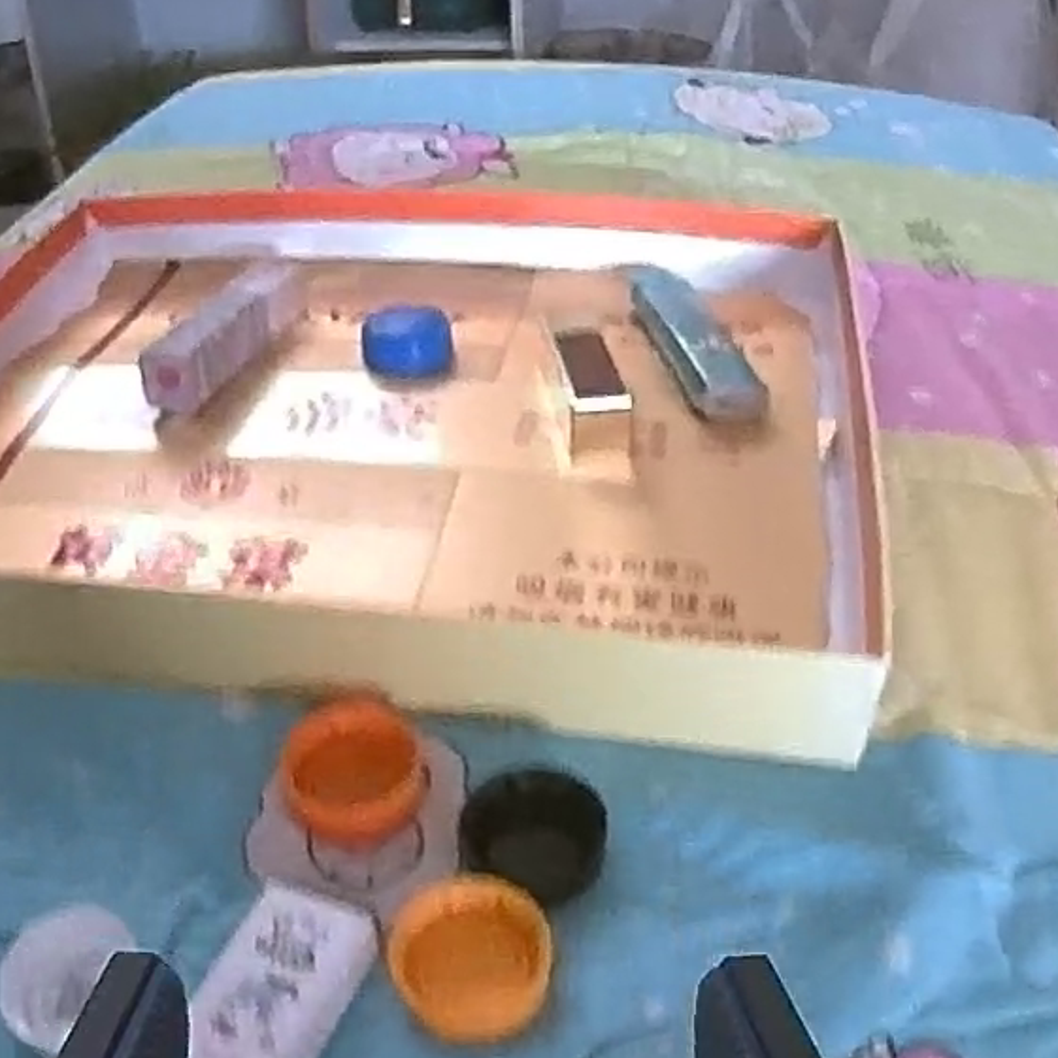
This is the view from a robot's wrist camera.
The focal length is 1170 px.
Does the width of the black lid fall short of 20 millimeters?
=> No
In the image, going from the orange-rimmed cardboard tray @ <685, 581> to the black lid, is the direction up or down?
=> Down
